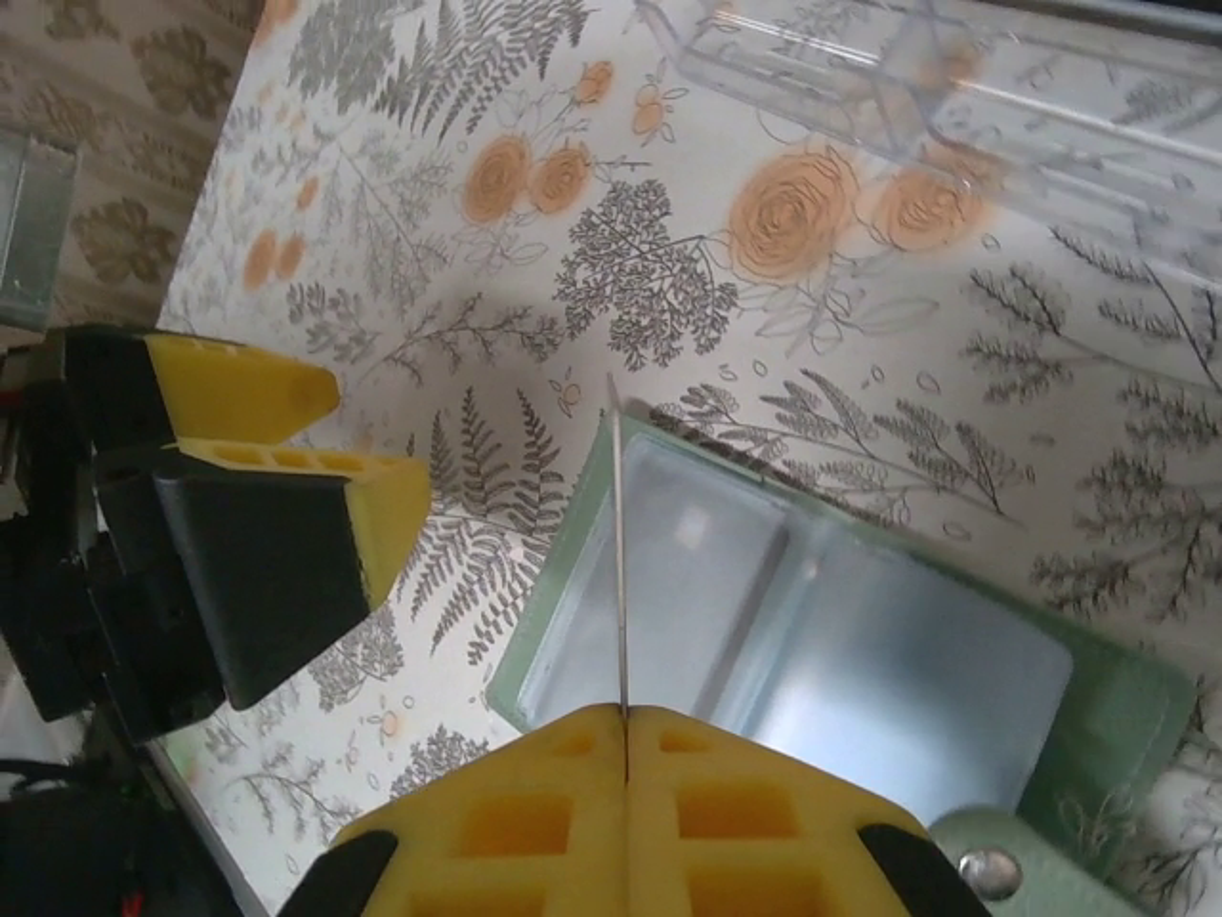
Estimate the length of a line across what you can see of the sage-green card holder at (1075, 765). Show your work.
Real size ≈ 13.1 cm
Edges: (628, 557), (1153, 782)
Size in the image = √((1153 − 628)² + (782 − 557)²) = 571 px
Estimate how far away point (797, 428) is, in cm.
20.3
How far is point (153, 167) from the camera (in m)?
0.581
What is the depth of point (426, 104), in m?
0.364
